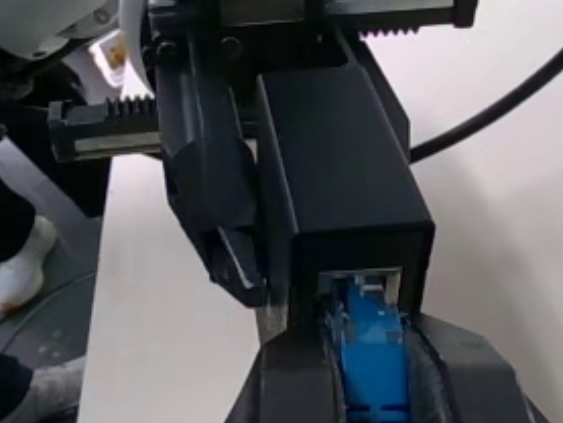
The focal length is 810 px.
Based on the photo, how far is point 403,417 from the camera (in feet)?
0.27

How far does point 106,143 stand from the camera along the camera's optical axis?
187 millimetres

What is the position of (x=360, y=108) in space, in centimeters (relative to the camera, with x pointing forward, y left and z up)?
(12.3, -1.2, 1.5)

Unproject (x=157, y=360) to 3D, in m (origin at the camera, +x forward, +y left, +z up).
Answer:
(0.296, 0.046, -0.056)

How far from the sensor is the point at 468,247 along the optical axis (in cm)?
29.0

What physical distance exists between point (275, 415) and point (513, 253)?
0.23m

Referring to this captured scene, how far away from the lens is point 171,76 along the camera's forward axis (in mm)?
167

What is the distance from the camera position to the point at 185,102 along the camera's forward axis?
0.512 ft

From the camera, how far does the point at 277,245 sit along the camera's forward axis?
4.51 inches

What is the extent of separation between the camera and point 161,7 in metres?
0.17

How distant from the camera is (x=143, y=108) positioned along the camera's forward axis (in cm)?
18.8

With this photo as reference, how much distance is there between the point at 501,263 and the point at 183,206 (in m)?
0.17

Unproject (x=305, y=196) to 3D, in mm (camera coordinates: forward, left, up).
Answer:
(107, -3, 2)

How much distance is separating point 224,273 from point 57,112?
0.08 meters

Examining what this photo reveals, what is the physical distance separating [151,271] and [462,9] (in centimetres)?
18.8

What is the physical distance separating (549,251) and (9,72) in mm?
199

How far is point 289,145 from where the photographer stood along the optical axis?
0.12m

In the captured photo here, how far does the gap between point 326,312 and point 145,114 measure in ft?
0.32

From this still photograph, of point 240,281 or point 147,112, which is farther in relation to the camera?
point 147,112
